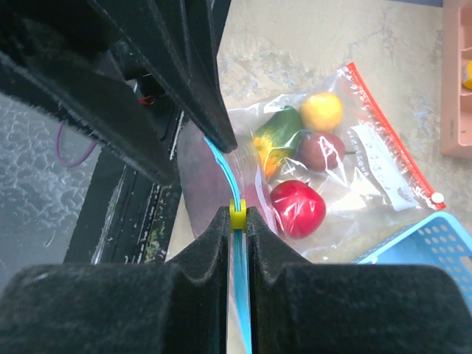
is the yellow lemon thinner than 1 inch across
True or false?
False
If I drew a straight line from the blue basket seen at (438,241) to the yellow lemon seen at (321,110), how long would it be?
9.2 inches
